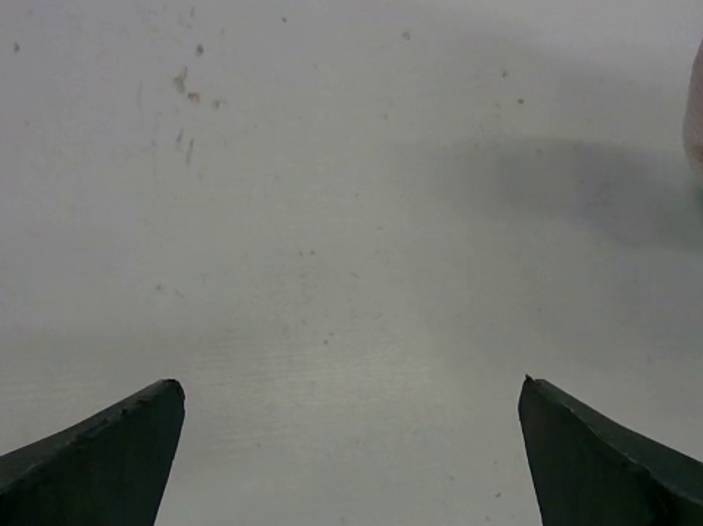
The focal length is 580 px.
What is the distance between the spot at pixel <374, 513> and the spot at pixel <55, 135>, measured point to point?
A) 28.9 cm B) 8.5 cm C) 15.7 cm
A)
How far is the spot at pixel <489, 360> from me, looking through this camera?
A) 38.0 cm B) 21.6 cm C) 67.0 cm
A)
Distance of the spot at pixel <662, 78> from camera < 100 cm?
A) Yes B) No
A)
